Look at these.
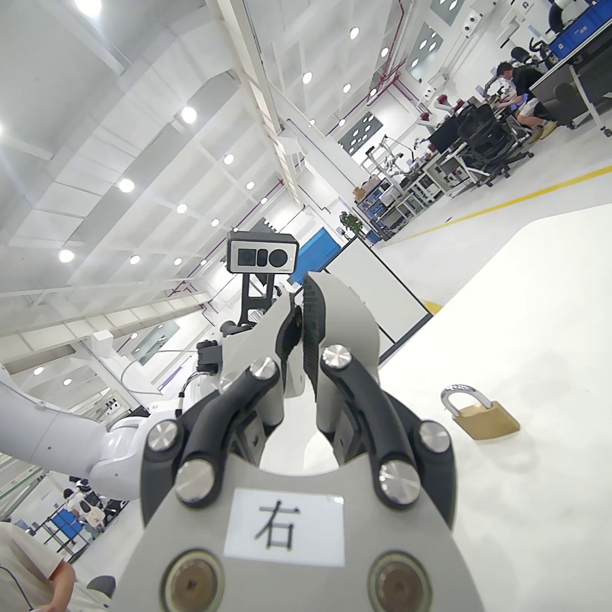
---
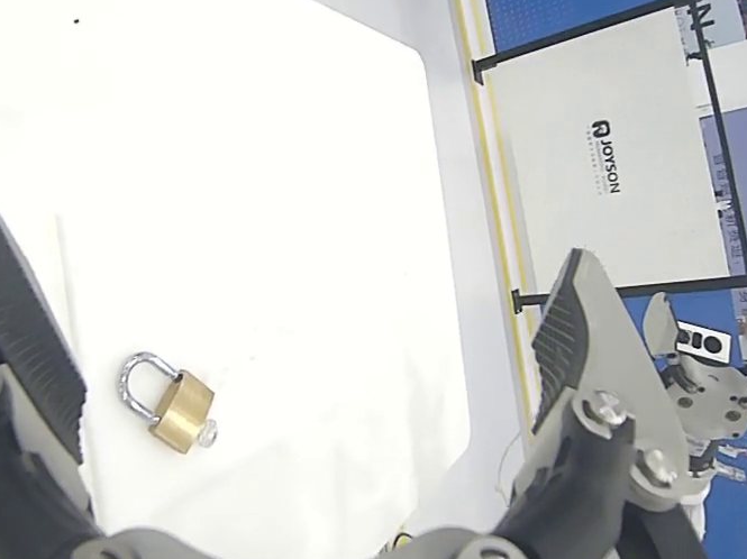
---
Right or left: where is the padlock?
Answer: left
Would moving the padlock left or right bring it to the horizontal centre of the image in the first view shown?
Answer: left
